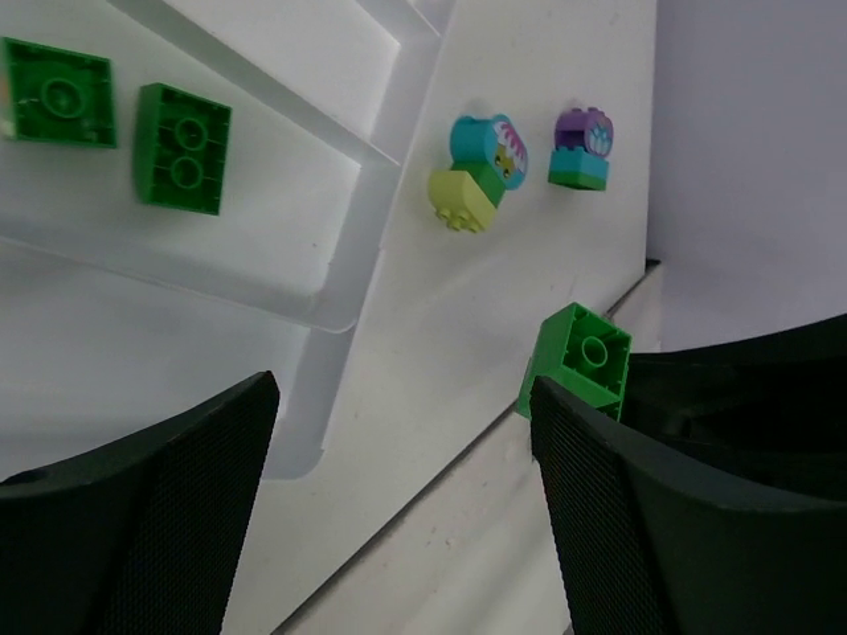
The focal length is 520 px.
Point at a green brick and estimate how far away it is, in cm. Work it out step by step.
Pixel: (580, 351)
Opposite edges: (532, 357), (626, 372)
Apparent span = √((626 − 532)² + (372 − 357)²) = 95 px
True span ≈ 3.9 cm
Distance = focal length × true span ÷ apparent span = 520 × 3.9 ÷ 95 = 21.3 cm
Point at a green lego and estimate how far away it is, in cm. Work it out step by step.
Pixel: (180, 126)
Opposite edges: (173, 206), (186, 93)
Apparent span = √((186 − 173)² + (206 − 93)²) = 114 px
True span ≈ 4.7 cm
Distance = focal length × true span ÷ apparent span = 520 × 4.7 ÷ 114 = 21.4 cm
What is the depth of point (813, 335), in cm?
21.2
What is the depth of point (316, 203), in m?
0.297
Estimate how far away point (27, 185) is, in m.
0.195
